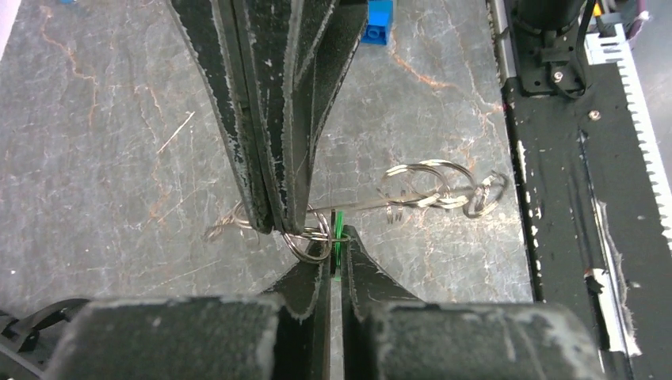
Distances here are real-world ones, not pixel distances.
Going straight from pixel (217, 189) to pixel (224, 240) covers 2.4 inches.
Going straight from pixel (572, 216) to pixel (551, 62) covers 6.5 inches.
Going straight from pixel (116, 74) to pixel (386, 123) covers 15.0 inches.
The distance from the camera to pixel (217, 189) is 15.6 inches.
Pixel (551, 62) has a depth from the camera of 14.2 inches.
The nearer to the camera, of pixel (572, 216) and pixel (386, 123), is pixel (572, 216).
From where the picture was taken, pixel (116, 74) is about 18.5 inches away.
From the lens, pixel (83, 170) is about 17.0 inches away.
